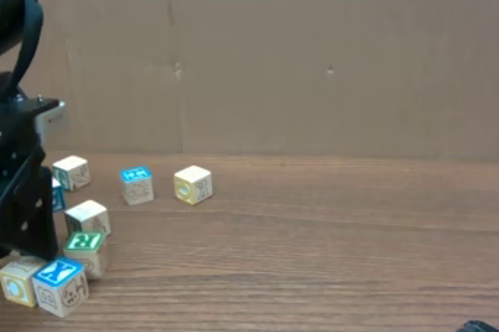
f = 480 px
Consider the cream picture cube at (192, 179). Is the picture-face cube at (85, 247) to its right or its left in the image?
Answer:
left
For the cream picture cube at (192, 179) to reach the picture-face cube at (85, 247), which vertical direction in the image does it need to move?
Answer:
down
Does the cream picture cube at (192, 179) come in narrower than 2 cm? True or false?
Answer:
false
